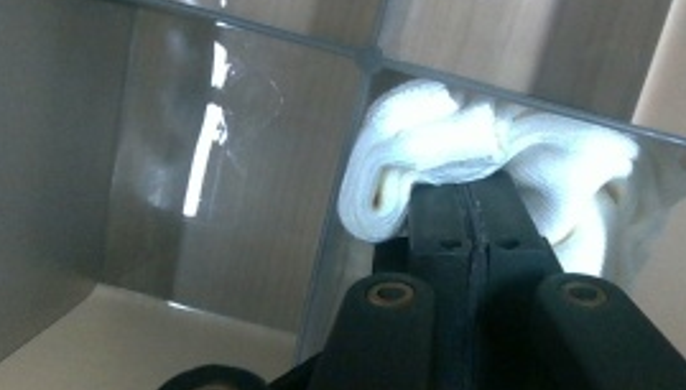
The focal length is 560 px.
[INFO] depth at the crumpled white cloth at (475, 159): 4 in
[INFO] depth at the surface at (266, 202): 5 in
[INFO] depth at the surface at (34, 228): 5 in
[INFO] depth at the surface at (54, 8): 4 in
